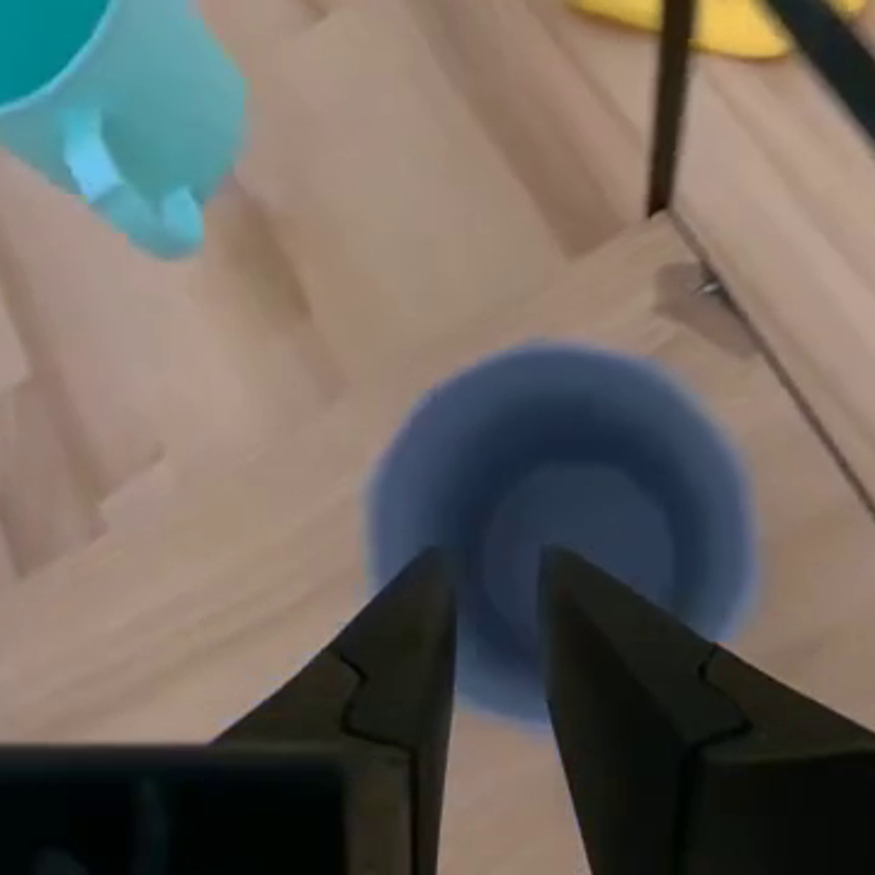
Input: Would a rightward sideways sweep of the gripper, in the camera's view, be the direction that could clip the handle? Format: JSON
Output: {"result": "no"}
Input: With a dark bar growing down from the image's top, would the cyan mug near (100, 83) stay uncovered longer than the handle? Format: JSON
Output: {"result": "no"}
